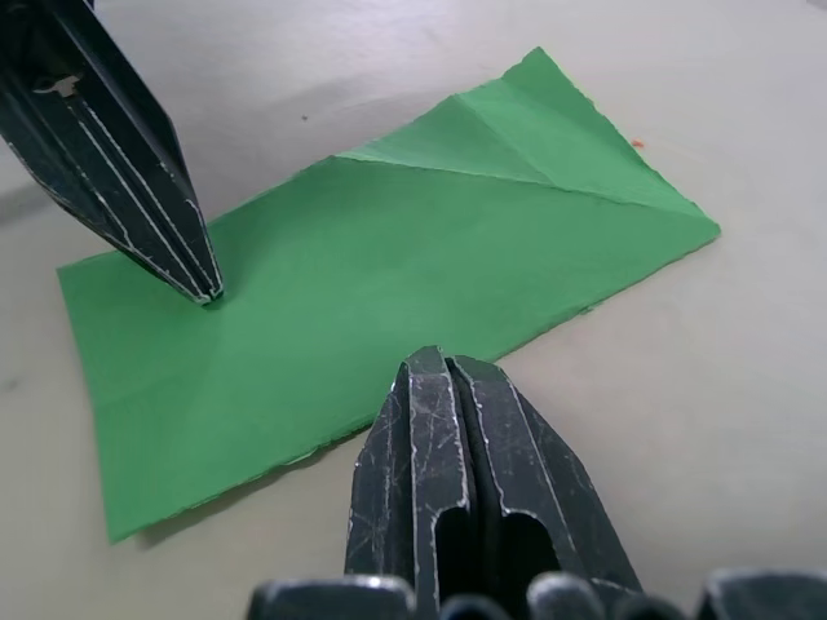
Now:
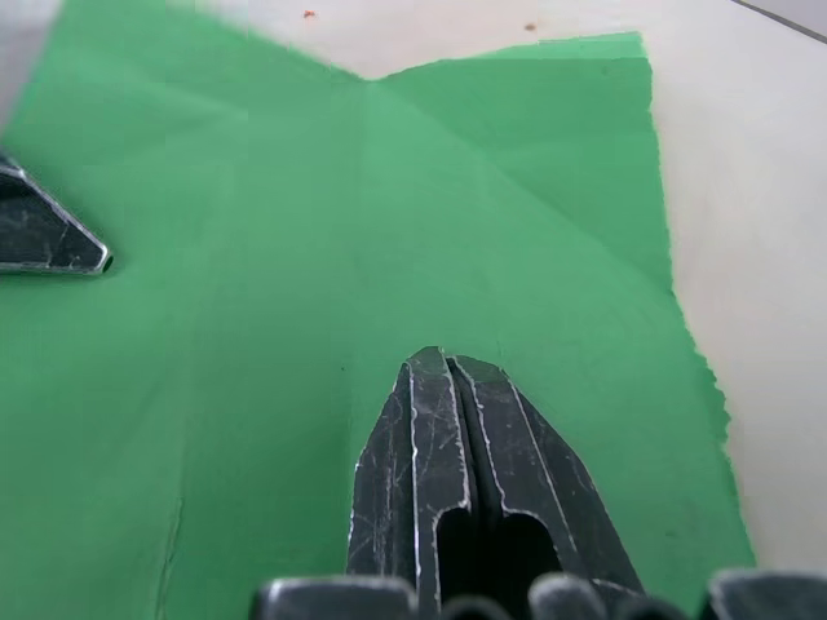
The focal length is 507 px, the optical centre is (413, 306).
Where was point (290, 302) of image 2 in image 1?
hidden
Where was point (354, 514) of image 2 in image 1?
on the gripper
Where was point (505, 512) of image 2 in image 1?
on the gripper
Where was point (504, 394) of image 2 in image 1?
on the gripper
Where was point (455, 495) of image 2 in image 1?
on the gripper
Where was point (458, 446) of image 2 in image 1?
on the gripper
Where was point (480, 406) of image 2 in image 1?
on the gripper
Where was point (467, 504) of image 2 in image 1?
on the gripper
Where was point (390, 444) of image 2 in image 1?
on the gripper
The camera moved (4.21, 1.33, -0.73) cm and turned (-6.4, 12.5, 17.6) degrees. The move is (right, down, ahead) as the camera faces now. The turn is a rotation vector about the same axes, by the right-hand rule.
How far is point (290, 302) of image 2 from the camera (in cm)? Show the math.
Match in image 1: hidden, so can't triangulate
Depth by eye ≈ 11.7 cm
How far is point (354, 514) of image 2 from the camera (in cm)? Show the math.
Match in image 1: it moves with the camera, so can't triangulate
Depth by eye ≈ 5.9 cm
